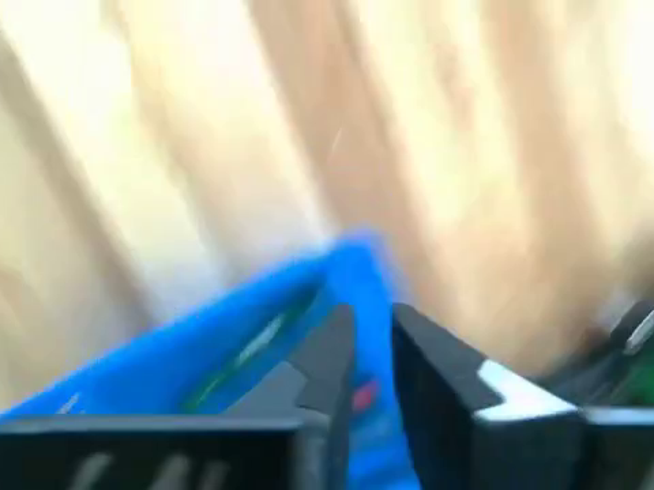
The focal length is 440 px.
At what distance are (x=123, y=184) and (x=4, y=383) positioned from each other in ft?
0.34

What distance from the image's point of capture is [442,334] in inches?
3.37

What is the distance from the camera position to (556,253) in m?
0.23

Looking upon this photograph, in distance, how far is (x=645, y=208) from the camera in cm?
22.9

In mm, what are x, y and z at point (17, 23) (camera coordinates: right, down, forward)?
(-119, -85, 170)

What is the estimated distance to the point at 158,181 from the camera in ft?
0.62

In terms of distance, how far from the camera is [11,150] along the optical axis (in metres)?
0.18

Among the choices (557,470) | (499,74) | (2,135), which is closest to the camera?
(557,470)

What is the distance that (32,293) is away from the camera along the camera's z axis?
7.44 inches

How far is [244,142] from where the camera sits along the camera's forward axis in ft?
0.63

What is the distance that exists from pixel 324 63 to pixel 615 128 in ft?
0.49

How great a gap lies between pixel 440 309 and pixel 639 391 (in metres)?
0.12

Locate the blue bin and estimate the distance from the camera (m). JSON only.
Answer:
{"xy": [232, 339], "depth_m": 0.206}

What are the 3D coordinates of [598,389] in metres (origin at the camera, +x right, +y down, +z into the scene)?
(0.148, 0.079, 0.236)

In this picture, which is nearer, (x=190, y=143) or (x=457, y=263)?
(x=190, y=143)

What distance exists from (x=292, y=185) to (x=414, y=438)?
13.4 centimetres

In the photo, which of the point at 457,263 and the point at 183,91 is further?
the point at 457,263

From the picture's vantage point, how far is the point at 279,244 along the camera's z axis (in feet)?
0.66
